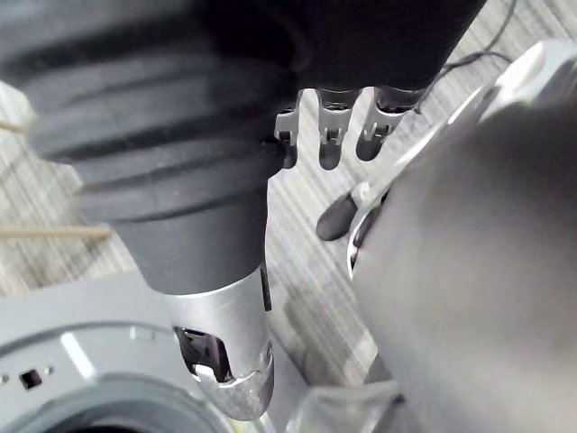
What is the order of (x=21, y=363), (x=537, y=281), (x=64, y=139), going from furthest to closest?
(x=21, y=363), (x=537, y=281), (x=64, y=139)

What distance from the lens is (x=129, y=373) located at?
30.6 centimetres

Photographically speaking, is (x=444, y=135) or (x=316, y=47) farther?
(x=444, y=135)

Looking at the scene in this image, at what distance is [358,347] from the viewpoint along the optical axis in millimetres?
575

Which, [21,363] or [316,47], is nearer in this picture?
[316,47]

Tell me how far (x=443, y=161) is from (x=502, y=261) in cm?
6.4

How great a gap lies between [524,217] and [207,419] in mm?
398

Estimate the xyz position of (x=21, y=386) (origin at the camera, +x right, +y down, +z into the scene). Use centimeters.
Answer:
(-22.6, 13.9, 23.0)

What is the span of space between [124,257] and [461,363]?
2.555 ft

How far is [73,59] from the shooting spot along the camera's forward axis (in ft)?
0.127

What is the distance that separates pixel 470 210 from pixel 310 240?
0.480m

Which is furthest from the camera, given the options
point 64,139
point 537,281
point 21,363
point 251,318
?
point 21,363

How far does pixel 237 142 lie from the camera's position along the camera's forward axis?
5.3 centimetres

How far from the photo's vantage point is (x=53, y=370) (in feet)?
0.837

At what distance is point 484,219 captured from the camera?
116 millimetres

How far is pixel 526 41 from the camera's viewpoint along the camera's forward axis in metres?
0.506

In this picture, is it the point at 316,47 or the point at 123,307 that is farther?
the point at 123,307

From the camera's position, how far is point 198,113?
47mm

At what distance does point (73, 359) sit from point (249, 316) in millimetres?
307

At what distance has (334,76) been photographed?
0.242ft

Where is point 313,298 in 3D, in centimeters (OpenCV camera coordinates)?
(6.8, 15.9, 60.1)

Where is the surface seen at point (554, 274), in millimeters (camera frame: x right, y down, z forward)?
(91, 16, 91)

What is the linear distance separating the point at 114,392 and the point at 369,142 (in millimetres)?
340
